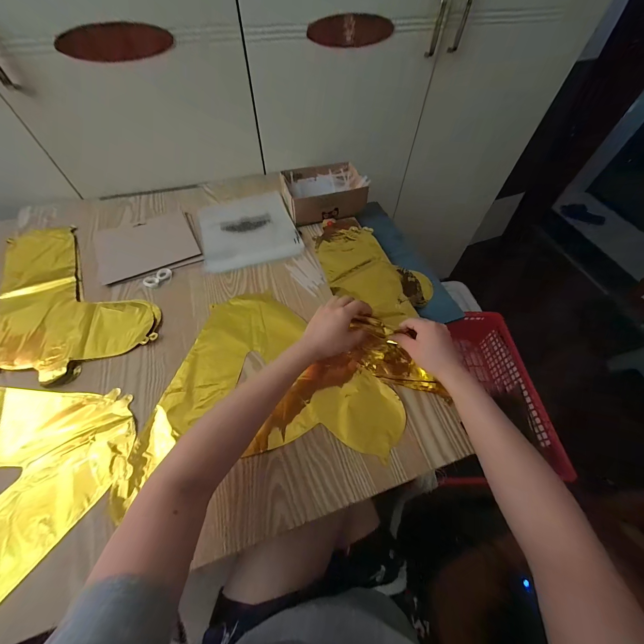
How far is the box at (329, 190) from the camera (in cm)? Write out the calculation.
Endpoints: (283, 197), (369, 184)
Real span ≈ 21.1 cm
Span in pixels = √((369 − 283)² + (197 − 184)²) = 87 px
Focal length ≈ 270 px
Distance from the camera = focal length × real span / span in pixels = 270 × 21.1 / 87 = 65.5 cm
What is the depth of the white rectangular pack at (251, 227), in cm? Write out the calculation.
Endpoints: (201, 246), (294, 225)
Real span ≈ 22.1 cm
Span in pixels = √((294 − 201)² + (246 − 225)²) = 95 px
Distance from the camera = focal length × real span / span in pixels = 270 × 22.1 / 95 = 62.8 cm
